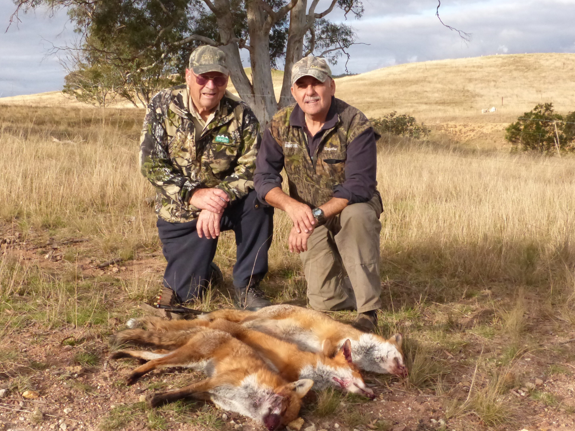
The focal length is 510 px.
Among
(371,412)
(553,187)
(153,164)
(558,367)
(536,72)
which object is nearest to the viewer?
(371,412)

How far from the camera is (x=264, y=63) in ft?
49.1

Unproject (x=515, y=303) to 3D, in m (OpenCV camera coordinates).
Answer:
(2.18, 0.84, 4.89)

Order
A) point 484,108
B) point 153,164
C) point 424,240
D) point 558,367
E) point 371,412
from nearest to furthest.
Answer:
point 371,412 < point 558,367 < point 153,164 < point 424,240 < point 484,108

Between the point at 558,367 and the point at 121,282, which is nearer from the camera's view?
the point at 558,367

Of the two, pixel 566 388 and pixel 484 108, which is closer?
pixel 566 388

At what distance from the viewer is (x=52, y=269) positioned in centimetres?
510

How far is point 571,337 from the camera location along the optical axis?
4329mm

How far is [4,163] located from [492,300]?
7.22 metres

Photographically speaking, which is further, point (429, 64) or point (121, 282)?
point (429, 64)

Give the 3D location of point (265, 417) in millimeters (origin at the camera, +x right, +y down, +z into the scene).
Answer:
(-125, 1134, 2872)

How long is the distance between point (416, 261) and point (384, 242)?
1.77 ft

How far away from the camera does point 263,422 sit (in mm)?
2885

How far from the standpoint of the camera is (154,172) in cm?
463

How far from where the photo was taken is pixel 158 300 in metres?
4.58

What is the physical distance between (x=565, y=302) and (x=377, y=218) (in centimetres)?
216

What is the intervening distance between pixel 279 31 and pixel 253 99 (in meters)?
3.27

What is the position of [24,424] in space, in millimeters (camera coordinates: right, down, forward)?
(-1453, 1153, 2811)

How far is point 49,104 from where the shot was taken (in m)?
35.3

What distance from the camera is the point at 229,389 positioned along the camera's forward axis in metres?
2.98

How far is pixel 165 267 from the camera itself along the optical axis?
17.8ft

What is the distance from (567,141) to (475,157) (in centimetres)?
628

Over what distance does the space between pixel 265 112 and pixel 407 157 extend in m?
4.31
